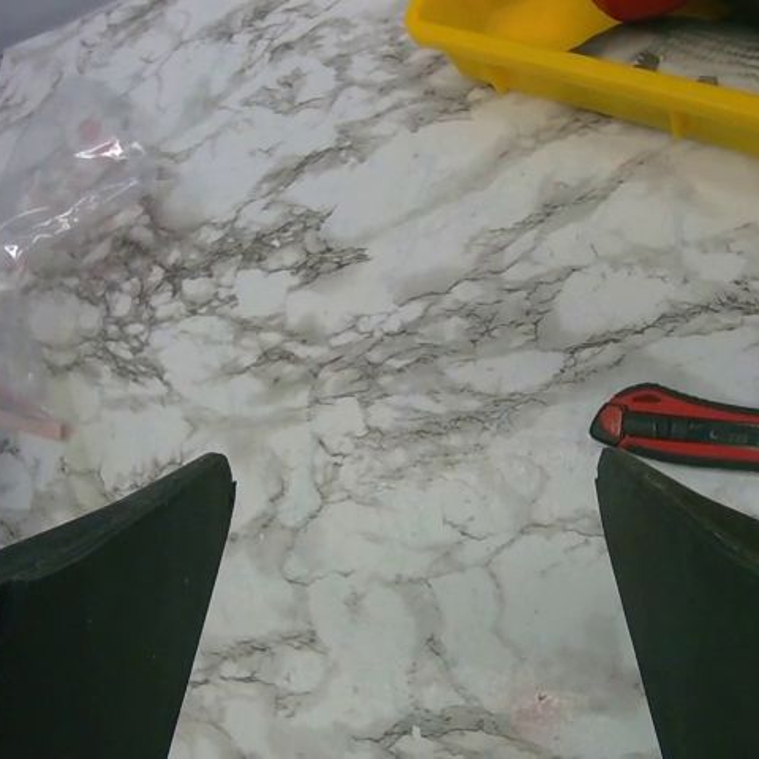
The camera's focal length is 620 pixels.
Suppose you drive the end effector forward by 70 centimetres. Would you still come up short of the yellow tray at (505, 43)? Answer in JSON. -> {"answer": false}
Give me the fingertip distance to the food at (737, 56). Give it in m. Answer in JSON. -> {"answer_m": 0.312}
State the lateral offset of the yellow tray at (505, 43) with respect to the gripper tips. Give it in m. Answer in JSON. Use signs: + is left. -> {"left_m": -0.048}
